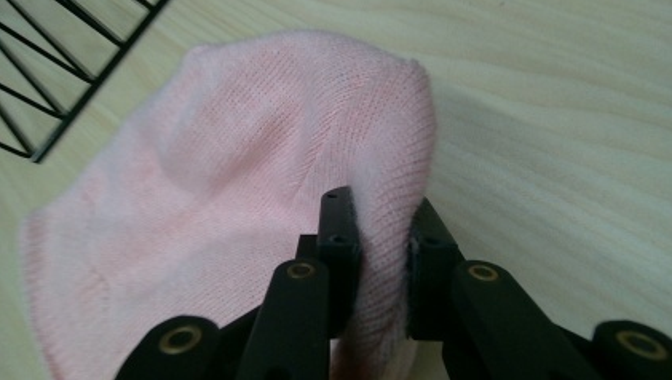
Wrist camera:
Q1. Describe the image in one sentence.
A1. A black robotic gripper is closed around the edge of a pink knitted fabric item on a light wood-grain surface, with part of a black wire object in the corner.

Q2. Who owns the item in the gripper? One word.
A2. Unknown

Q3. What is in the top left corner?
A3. It is part of a black wire frame, possibly the edge of a basket or rack.

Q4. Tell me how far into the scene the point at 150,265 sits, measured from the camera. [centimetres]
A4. 16.0

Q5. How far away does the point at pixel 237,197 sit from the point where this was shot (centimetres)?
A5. 14.9

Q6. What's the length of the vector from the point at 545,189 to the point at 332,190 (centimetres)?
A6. 8.9

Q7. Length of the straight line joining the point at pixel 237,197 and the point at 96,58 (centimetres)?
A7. 17.4

